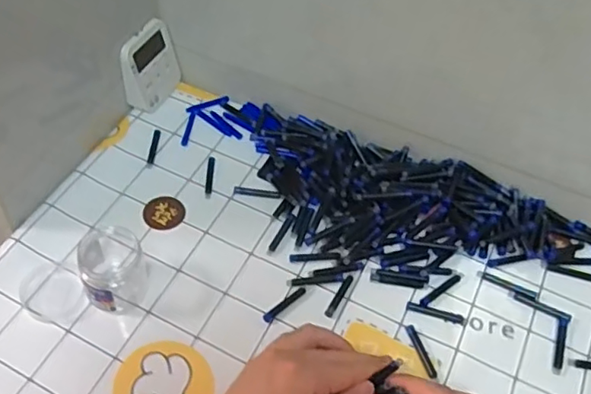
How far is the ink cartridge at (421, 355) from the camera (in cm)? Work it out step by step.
Edges: (408, 324), (434, 379)
Actual size ≈ 5.0 cm
Size in the image = sqrt((434 - 408)^2 + (379 - 324)^2) = 61 px
Focal length ≈ 600 px
Distance = focal length * actual size / size in the image = 600 * 5.0 / 61 = 49.2 cm
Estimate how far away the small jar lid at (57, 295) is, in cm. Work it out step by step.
Edges: (19, 295), (85, 295)
Actual size ≈ 5.7 cm
Size in the image = 85 - 19 = 66 px
Distance = focal length * actual size / size in the image = 600 * 5.7 / 66 = 51.8 cm
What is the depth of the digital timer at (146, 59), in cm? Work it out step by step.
Edges: (142, 28), (157, 107)
Actual size ≈ 8.7 cm
Size in the image = sqrt((157 - 142)^2 + (107 - 28)^2) = 80 px
Distance = focal length * actual size / size in the image = 600 * 8.7 / 80 = 65.2 cm
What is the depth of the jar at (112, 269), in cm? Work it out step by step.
Edges: (112, 226), (112, 313)
Actual size ≈ 7.3 cm
Size in the image = 313 - 226 = 87 px
Distance = focal length * actual size / size in the image = 600 * 7.3 / 87 = 50.3 cm
